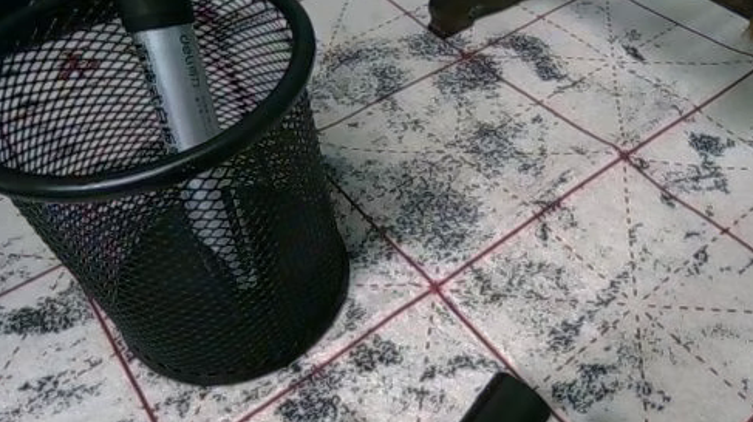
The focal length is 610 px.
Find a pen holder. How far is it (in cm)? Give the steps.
Pixel: (167, 238)
Edge pixels: (67, 265), (311, 33)
Size in pixels = √((311 − 67)² + (265 − 33)²) = 337 px
Actual size ≈ 8.4 cm
Depth = focal length × actual size / size in pixels = 610 × 8.4 / 337 = 15.2 cm
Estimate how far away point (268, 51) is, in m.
0.18
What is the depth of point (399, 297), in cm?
21.7
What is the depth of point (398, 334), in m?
0.21
